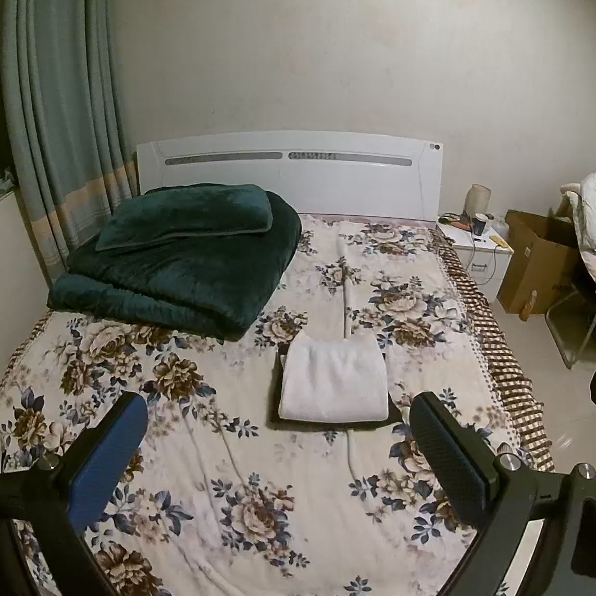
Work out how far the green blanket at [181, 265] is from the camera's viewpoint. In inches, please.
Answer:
39 inches
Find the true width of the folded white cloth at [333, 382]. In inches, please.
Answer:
10 inches
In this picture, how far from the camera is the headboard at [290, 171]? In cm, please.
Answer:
163 centimetres
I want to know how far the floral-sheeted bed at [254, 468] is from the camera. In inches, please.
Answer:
25 inches
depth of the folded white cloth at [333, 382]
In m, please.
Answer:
0.71 metres
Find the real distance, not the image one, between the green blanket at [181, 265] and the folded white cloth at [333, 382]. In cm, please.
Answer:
59 centimetres
